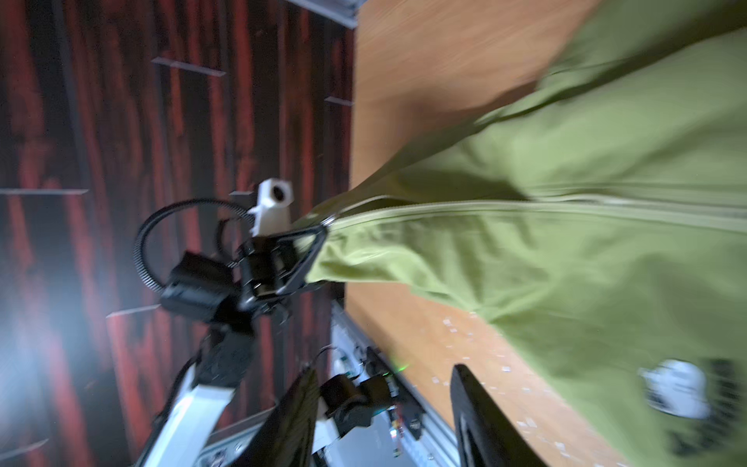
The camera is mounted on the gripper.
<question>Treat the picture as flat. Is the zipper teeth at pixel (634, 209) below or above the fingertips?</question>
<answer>The zipper teeth at pixel (634, 209) appears above the fingertips in the picture.</answer>
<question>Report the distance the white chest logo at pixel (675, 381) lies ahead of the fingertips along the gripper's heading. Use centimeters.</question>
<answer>The white chest logo at pixel (675, 381): 4.4 cm.</answer>
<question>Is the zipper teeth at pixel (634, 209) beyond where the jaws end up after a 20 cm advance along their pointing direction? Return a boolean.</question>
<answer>False</answer>
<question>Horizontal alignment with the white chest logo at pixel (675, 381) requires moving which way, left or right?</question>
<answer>For the white chest logo at pixel (675, 381), it's right.</answer>
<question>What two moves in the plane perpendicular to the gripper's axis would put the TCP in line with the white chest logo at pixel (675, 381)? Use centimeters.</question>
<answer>Aligning the claw with the white chest logo at pixel (675, 381) in the gripper frame takes 19.1 cm to the right and 6.9 cm down.</answer>
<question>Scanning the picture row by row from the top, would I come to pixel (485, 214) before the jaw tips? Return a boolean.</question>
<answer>True.</answer>
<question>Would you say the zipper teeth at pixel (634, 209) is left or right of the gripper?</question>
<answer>Right for the zipper teeth at pixel (634, 209).</answer>
